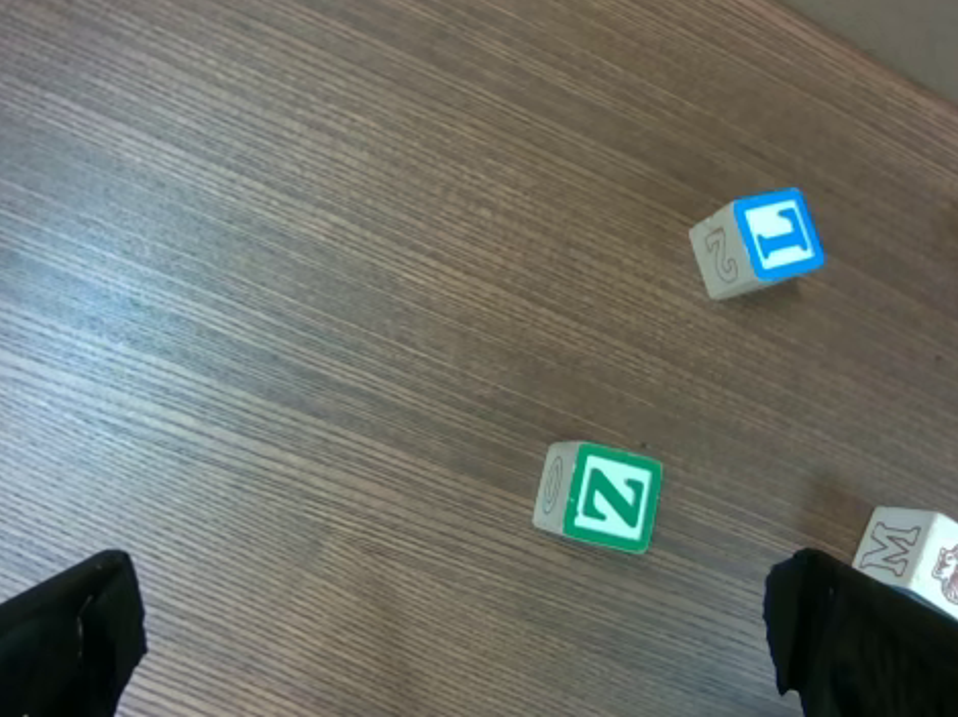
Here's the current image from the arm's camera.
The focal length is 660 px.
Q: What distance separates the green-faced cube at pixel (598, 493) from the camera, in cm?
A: About 20.8 centimetres.
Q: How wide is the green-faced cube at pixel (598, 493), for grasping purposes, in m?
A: Looks like 0.039 metres.
